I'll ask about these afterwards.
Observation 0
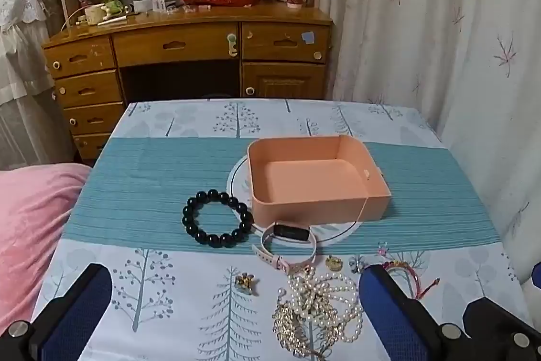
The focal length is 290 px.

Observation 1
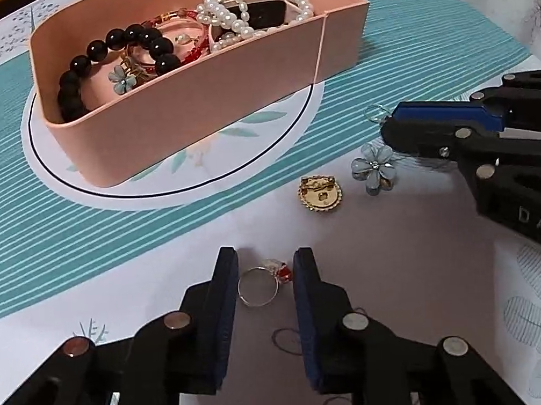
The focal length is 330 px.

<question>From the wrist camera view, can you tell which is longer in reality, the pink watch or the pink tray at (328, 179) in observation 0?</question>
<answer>The pink tray.</answer>
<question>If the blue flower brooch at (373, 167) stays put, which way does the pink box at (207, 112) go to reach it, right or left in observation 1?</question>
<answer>Right.</answer>
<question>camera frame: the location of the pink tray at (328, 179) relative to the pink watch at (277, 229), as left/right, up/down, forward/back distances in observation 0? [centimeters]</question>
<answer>Right 8.7 centimeters, up 6.1 centimeters and forward 7.0 centimeters.</answer>
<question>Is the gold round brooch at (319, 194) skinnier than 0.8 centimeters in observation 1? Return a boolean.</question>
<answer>False</answer>
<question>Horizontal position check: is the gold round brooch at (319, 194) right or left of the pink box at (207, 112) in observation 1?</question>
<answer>Right.</answer>
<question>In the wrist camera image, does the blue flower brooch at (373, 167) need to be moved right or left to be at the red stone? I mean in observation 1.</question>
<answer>Left.</answer>
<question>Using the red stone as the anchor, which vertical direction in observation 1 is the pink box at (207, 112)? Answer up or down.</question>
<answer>Up.</answer>
